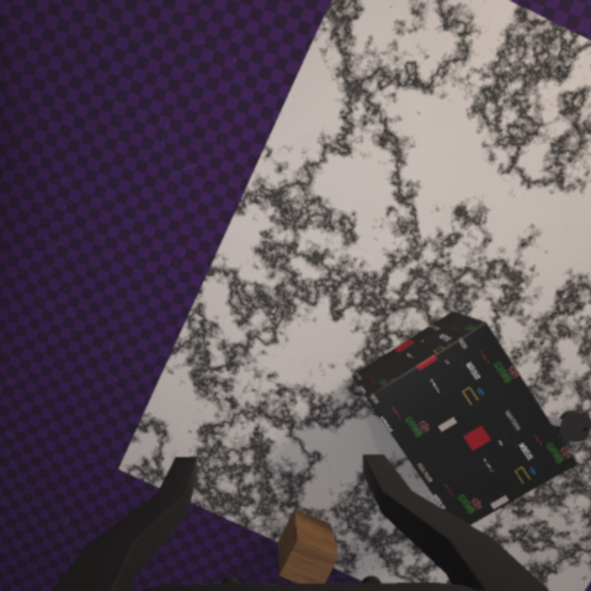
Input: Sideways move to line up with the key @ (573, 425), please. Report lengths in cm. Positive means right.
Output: +26.0
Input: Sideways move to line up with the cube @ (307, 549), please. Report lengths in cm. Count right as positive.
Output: +3.2
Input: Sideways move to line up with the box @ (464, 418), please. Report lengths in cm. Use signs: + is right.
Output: +14.2
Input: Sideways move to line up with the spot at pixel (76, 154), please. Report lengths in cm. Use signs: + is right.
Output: -15.9
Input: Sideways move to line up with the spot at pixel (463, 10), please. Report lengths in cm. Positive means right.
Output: +14.8
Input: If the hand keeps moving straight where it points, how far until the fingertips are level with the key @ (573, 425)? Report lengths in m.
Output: 0.143
